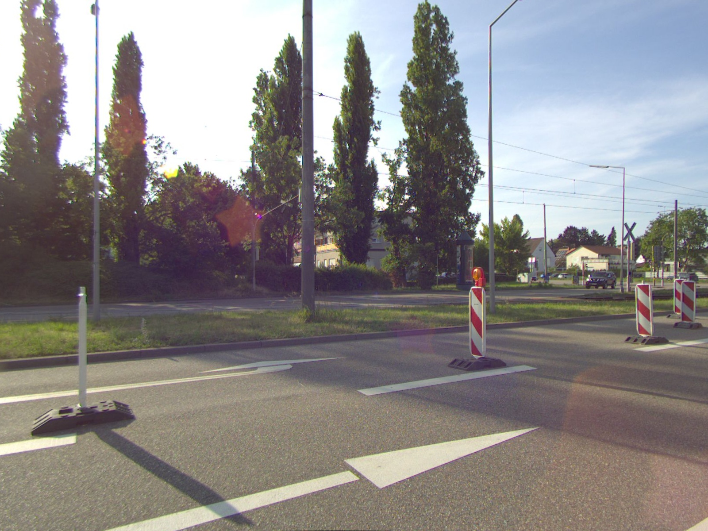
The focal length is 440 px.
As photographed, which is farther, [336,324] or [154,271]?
[154,271]

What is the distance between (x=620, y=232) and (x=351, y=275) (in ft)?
62.8

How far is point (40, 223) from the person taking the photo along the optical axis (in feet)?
118

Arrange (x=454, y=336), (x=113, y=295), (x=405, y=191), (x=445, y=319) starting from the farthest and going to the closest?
(x=405, y=191), (x=113, y=295), (x=445, y=319), (x=454, y=336)

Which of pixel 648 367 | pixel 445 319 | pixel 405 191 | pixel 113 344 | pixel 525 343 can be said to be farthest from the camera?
pixel 405 191

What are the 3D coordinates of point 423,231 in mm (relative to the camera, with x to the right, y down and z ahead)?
(7041, -3330, 44589)

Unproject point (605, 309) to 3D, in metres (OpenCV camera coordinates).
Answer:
(7.72, 1.31, 13.64)

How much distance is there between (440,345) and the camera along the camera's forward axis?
8.01 meters

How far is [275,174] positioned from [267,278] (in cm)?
673

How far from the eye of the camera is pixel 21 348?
6.55m

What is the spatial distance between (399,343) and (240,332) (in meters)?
3.02

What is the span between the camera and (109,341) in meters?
7.17

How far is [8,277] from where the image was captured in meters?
21.6

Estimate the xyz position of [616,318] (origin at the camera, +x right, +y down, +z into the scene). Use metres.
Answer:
(7.50, 1.45, 12.68)

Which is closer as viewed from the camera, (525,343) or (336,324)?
(525,343)

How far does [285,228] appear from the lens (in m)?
33.1

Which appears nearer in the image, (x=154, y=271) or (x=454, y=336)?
(x=454, y=336)

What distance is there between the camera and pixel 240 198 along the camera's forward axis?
3000 cm

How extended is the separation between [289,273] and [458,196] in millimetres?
22263

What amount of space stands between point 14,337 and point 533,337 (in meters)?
9.67

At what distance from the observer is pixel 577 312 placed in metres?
13.0

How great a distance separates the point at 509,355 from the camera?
7380mm

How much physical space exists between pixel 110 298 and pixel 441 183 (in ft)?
112
